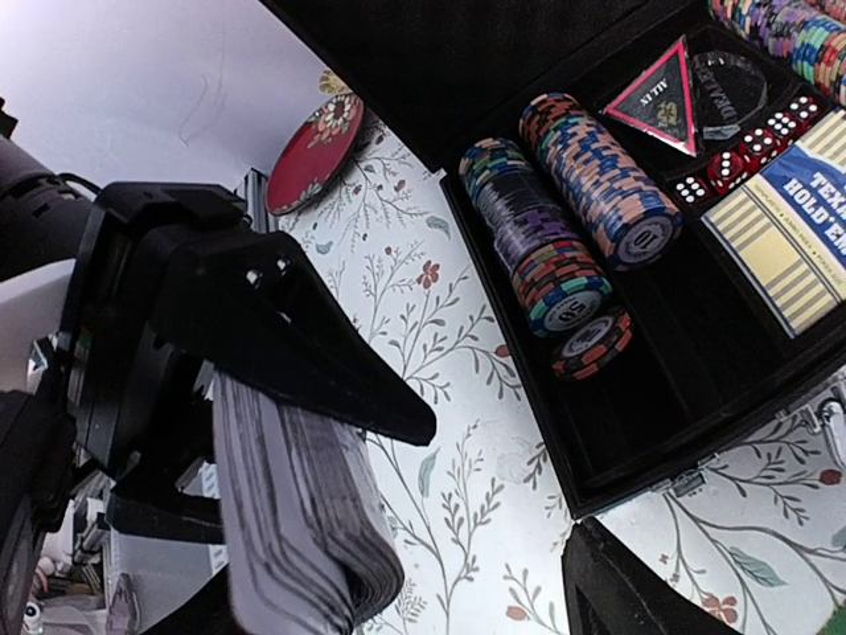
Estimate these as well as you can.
What about the case at column 447, row 69, within 20 inches of the jaw tips? -> yes
